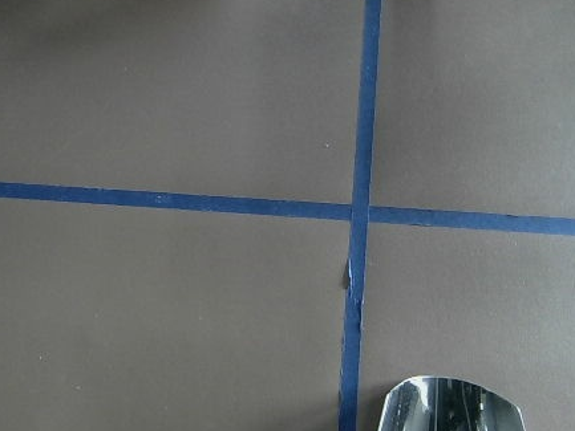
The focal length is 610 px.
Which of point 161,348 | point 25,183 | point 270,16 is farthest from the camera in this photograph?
point 270,16

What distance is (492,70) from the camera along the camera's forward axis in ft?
1.285

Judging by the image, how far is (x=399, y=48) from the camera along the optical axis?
0.396 meters

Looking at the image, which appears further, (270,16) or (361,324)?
(270,16)

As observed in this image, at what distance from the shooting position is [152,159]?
1.246ft

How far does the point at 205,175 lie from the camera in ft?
1.237

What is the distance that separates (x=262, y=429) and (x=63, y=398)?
0.118m

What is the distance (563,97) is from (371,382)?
0.207 m

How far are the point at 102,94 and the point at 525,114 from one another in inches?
10.27

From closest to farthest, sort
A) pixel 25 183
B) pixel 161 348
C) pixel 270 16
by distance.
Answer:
pixel 161 348, pixel 25 183, pixel 270 16

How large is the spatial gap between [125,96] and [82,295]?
12.9 cm

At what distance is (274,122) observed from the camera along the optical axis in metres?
0.385

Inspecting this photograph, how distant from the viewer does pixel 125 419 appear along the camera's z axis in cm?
34.2

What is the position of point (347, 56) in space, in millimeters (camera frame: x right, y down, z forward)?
(37, -99, 395)

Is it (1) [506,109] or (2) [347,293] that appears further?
(1) [506,109]

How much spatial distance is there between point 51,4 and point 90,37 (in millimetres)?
38

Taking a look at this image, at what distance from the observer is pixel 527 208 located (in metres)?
0.371

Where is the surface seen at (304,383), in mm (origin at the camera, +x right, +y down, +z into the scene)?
(10, 96, 347)

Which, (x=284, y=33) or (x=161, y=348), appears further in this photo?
(x=284, y=33)

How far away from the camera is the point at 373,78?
1.283 ft

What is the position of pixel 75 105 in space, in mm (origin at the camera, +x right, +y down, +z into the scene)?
(-136, -71, 389)

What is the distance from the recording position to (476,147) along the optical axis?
1.246 feet

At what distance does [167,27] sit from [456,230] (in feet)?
0.727
